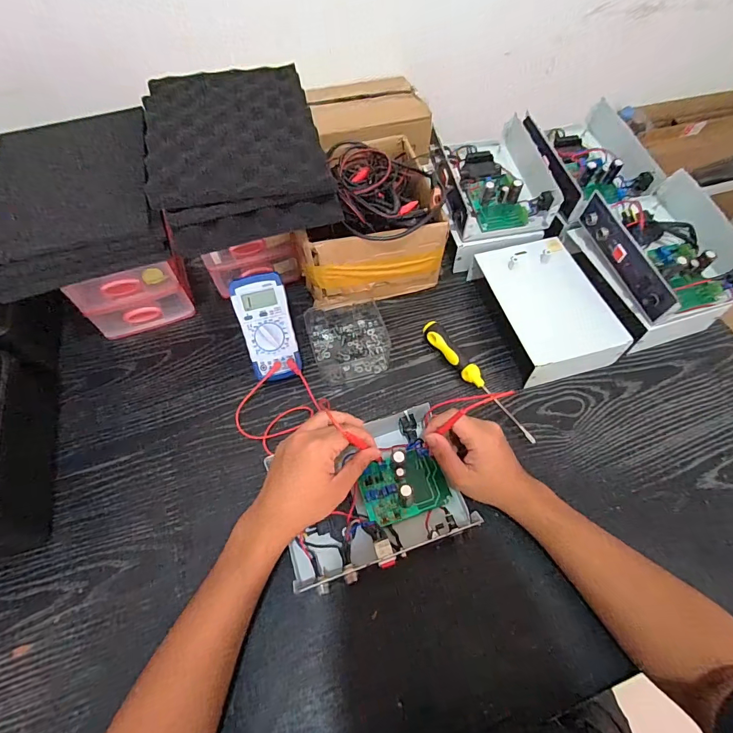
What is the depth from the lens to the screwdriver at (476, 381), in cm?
56.0
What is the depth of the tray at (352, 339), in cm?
59.1
